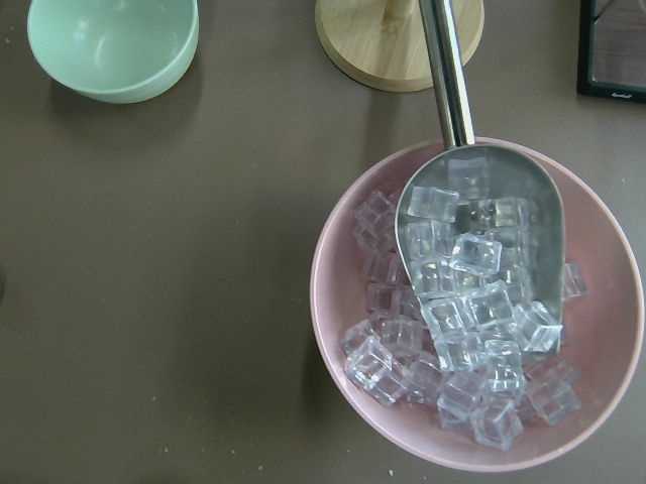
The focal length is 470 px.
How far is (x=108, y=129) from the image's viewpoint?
0.41 m

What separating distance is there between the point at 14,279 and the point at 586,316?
440 millimetres

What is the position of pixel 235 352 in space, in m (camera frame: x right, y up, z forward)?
(-0.070, -0.089, 0.370)

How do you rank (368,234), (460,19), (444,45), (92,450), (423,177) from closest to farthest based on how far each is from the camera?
(444,45) < (423,177) < (368,234) < (92,450) < (460,19)

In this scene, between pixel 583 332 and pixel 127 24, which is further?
pixel 127 24

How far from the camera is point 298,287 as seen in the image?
1.245ft

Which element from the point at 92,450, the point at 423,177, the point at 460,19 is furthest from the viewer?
the point at 460,19

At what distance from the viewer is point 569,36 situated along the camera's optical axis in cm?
41.9

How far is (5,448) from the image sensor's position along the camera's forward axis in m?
0.36

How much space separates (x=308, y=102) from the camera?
1.348ft

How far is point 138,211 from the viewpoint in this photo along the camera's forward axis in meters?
0.39

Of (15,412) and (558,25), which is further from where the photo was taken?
(558,25)

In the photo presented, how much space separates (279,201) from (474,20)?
0.24 metres

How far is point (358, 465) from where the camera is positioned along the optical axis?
1.156ft

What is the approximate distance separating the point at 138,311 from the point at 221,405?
0.10 metres

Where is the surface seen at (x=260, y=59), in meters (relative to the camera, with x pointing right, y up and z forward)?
(-0.057, 0.162, 0.419)

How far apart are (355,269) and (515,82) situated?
22.4 centimetres

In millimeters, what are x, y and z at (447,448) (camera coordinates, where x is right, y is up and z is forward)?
(74, -126, 281)

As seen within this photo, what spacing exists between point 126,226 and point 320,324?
0.21m

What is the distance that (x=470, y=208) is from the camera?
0.986 ft

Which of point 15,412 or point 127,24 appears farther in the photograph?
point 127,24

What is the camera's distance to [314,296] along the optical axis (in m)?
0.28

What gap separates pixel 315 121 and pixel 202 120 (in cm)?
9.9
